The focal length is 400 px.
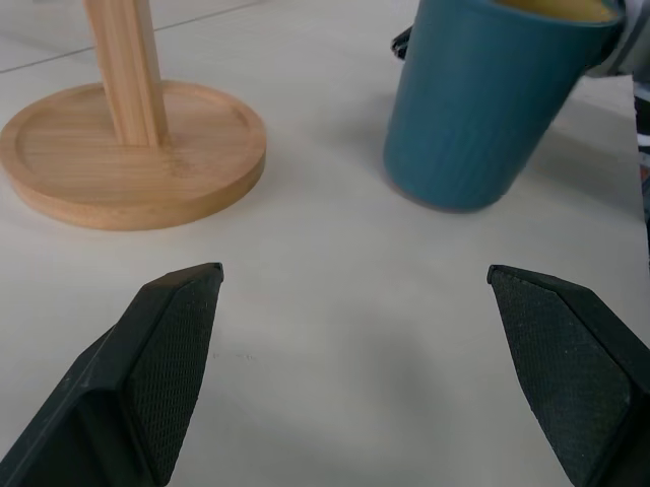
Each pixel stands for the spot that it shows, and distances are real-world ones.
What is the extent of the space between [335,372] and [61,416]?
0.09 meters

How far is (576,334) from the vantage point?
0.07 meters

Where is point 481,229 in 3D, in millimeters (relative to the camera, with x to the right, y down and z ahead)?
(83, -8, 213)

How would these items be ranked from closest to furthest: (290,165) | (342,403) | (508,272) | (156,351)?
(156,351), (508,272), (342,403), (290,165)

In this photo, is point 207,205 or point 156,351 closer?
point 156,351

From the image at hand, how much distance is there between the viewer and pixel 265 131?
0.23 meters

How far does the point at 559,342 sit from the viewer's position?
0.07 meters

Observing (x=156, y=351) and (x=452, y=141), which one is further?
(x=452, y=141)

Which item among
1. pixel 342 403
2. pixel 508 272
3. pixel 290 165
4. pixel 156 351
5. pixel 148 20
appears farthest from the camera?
pixel 290 165

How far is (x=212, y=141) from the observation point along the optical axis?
212 millimetres

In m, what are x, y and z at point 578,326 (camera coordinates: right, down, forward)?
(0.045, 0.014, 0.070)

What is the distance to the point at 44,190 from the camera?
6.67 inches

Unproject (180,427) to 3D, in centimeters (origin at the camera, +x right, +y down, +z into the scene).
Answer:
(-2.7, 3.4, 7.5)

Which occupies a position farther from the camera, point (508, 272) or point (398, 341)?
point (398, 341)

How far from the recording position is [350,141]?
0.823 feet

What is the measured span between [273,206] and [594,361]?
15.8 cm

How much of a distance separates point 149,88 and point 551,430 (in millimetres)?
198

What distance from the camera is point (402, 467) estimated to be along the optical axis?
117mm

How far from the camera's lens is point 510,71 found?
153 mm

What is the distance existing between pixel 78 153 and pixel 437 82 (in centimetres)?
16.8

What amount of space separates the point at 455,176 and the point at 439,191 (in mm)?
12

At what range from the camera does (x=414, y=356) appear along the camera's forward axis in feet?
0.47
